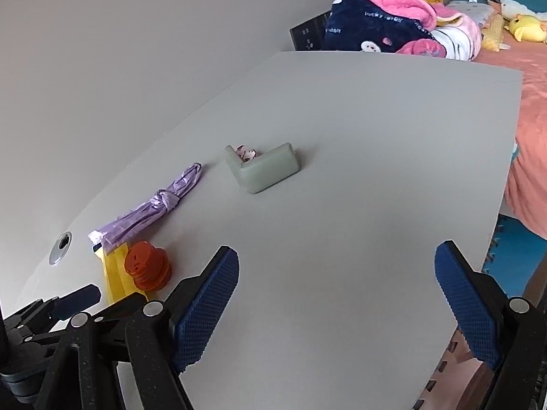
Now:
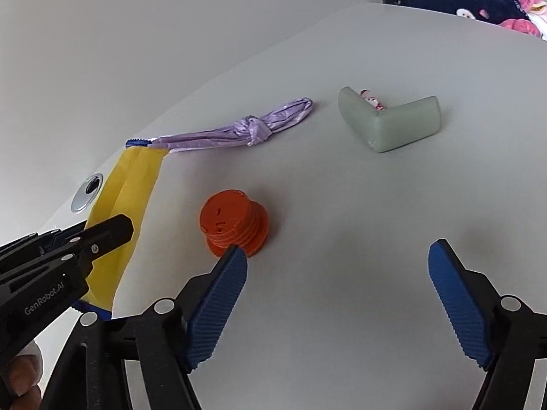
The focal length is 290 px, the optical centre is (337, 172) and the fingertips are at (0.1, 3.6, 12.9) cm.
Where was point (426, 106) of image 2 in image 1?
[280, 152]
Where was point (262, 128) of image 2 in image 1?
[171, 197]
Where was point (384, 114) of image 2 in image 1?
[248, 165]
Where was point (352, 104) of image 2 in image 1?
[231, 160]
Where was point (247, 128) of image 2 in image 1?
[161, 200]
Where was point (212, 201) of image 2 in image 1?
[131, 251]
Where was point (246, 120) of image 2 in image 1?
[158, 195]
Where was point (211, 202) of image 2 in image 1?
[131, 252]
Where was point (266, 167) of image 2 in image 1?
[175, 224]
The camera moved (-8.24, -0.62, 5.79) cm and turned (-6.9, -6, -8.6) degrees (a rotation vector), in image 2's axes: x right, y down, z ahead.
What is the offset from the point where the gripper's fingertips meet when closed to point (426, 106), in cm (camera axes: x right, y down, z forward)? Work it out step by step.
In image 1: (280, 152)
Lens distortion: small
Without the rotation = (280, 152) rotated by (6.9, 6, 8.6) degrees = (316, 111)
Shift in x = 316 - 426 = -110 px
Pixels from centre = 316 - 337 = -21 px
Depth = (focal length · move right - pixels from centre · move ahead) / shift = (290 · (-8.24) - (-21) · 5.79) / (-110) = (-2389.6 - (-121.59)) / (-110) = -2268.01 / (-110) = 20.6 cm
Right of the camera ≈ 6.7 cm
Down from the camera ≈ -4.9 cm
Offset = (right, down, depth) - fingertips = (6.7, -4.9, 20.6) - (0.1, 3.6, 12.9) = (6.6, -8.5, 7.7) cm
Is that point where the fingertips would close? no
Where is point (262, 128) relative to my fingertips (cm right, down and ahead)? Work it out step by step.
In image 1: (171, 197)
Lens distortion: too large to triangulate
Depth by eye ≈ 23.9 cm
Right of the camera ≈ -6.4 cm
Down from the camera ≈ -3.7 cm
Offset = (right, down, depth) - fingertips = (-6.4, -3.7, 23.9) - (0.1, 3.6, 12.9) = (-6.5, -7.3, 11.0) cm
Is that point where the fingertips would close? no
